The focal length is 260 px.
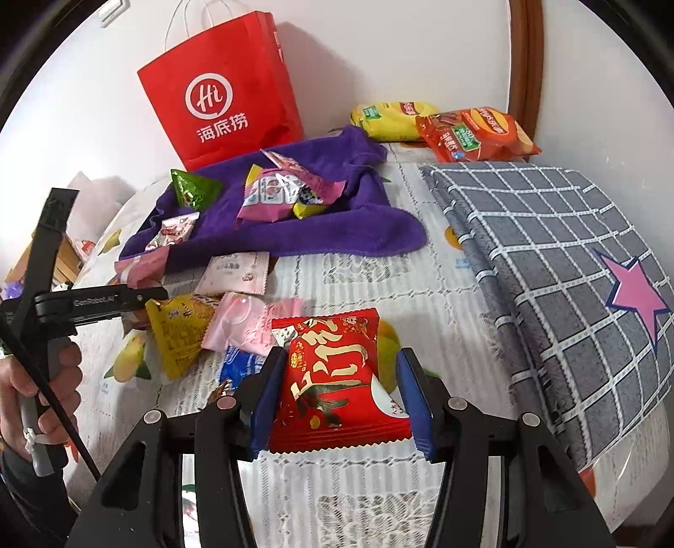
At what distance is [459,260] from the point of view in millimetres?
212

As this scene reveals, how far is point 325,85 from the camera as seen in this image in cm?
38.8

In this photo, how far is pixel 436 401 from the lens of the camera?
0.076 meters

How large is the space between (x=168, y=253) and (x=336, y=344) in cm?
22.5

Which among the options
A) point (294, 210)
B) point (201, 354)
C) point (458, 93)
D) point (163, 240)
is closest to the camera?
point (201, 354)

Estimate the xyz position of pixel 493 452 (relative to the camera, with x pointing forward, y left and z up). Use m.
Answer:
(0.061, -0.049, -0.053)

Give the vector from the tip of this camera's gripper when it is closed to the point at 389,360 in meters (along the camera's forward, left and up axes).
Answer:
(0.041, -0.030, -0.013)

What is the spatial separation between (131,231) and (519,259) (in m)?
0.587

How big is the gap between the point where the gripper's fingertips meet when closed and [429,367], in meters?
0.069

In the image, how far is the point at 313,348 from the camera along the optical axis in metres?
0.107

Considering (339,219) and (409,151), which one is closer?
(339,219)

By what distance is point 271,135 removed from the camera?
369 mm

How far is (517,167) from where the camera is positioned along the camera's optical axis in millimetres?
252

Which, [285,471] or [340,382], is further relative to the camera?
[285,471]

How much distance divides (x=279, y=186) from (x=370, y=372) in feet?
0.610

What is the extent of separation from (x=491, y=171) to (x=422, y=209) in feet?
0.353

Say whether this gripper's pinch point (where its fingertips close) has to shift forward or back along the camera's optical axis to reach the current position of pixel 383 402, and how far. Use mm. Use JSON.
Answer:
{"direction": "back", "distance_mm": 36}

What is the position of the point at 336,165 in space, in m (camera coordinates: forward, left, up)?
(0.337, 0.008, 0.172)

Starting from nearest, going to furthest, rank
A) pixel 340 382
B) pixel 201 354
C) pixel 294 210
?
pixel 340 382
pixel 201 354
pixel 294 210

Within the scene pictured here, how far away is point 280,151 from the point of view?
0.350 metres

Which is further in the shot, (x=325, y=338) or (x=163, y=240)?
(x=163, y=240)

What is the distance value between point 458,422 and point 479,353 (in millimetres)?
113

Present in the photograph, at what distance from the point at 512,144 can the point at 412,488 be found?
0.427m

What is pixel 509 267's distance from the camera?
161mm

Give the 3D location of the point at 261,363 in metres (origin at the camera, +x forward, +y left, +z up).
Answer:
(0.165, 0.055, -0.051)

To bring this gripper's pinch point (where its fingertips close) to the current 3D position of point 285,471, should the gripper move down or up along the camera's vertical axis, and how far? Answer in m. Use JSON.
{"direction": "down", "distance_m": 0.080}

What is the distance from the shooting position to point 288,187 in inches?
8.62
